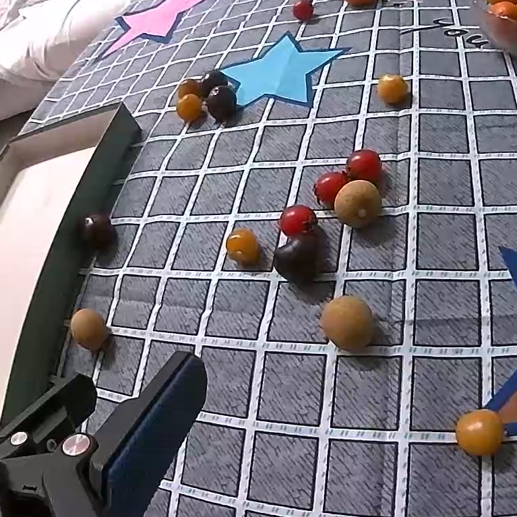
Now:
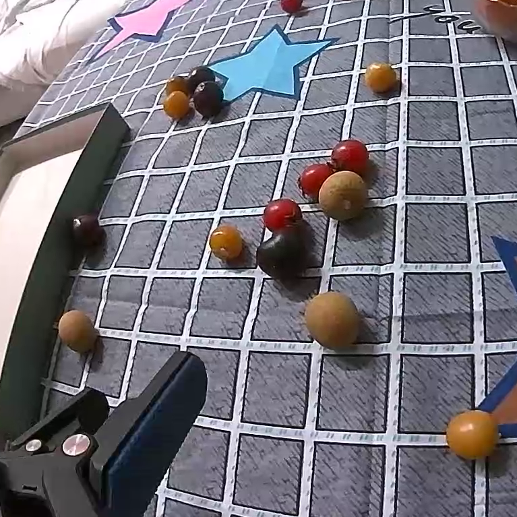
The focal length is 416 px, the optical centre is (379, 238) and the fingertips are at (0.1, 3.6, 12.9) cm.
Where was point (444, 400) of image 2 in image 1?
[452, 400]
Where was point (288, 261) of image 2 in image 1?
[303, 266]
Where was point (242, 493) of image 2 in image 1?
[256, 488]
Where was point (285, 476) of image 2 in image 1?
[300, 472]
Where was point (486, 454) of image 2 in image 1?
[492, 451]
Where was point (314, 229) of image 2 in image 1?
[328, 235]
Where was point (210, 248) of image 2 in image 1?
[226, 250]
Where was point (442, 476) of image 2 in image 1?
[451, 472]
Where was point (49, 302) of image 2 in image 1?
[59, 300]
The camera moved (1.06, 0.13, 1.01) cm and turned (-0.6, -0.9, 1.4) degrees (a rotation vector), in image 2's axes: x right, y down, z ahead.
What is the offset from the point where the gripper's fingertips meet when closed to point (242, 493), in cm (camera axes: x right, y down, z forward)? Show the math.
Same point in image 1: (256, 488)
Lens distortion: too large to triangulate
Depth by eye ≈ 16.1 cm
Right of the camera ≈ -6.4 cm
Down from the camera ≈ 12.0 cm
From the fingertips = (right, down, depth) - fingertips = (-6.4, 12.0, 16.1) - (0.1, 3.6, 12.9) = (-6.5, 8.4, 3.2) cm
Is that point where the fingertips would close? no
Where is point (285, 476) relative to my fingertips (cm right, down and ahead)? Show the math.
Same point in image 1: (300, 472)
Lens distortion: too large to triangulate
Depth by eye ≈ 16.4 cm
Right of the camera ≈ -4.3 cm
Down from the camera ≈ 10.9 cm
From the fingertips = (right, down, depth) - fingertips = (-4.3, 10.9, 16.4) - (0.1, 3.6, 12.9) = (-4.4, 7.3, 3.5) cm
Is that point where the fingertips would close? no
